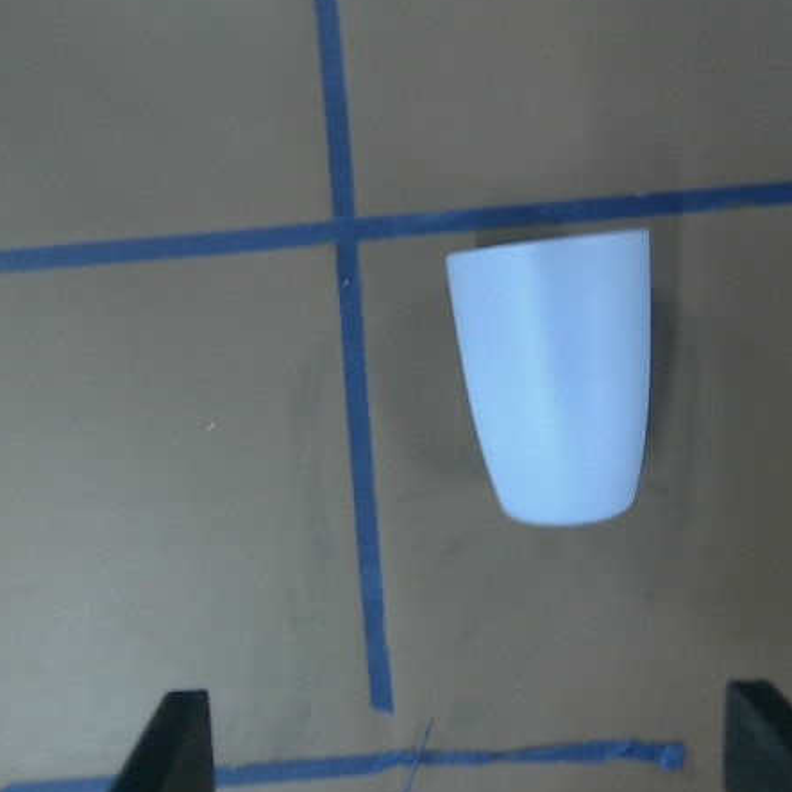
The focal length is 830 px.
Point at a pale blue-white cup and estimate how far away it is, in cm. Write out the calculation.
Location: (553, 311)
Opposite edges: (546, 239), (579, 523)
Apparent size = √((579 - 546)² + (523 - 239)²) = 286 px
Physical size ≈ 10.8 cm
Depth = focal length · physical size / apparent size = 830 · 10.8 / 286 = 31.3 cm
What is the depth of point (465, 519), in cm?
37.5
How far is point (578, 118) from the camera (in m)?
0.362
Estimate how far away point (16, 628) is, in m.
0.375
